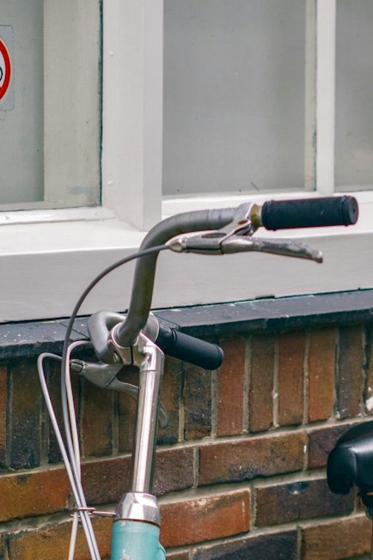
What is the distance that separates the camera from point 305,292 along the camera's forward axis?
2893 mm

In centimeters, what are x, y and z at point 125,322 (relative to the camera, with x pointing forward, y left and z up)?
(207, 8, -5)

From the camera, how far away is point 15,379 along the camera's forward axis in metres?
2.45

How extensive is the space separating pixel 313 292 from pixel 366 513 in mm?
424

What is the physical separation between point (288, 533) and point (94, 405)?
1.66ft

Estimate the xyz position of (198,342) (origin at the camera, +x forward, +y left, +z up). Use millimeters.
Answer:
(2220, -16, -84)

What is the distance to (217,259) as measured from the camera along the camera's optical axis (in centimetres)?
279

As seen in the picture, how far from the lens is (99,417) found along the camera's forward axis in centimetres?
255

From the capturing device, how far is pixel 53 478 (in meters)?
2.50

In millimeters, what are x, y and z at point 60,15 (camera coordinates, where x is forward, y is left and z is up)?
(2736, 206, 433)

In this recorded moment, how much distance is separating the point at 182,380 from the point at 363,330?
43 centimetres

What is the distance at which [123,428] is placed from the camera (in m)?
2.59

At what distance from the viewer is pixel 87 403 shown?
2.54 metres

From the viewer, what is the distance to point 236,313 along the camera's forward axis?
8.96ft

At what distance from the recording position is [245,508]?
2.77m

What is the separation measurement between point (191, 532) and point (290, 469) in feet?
0.81
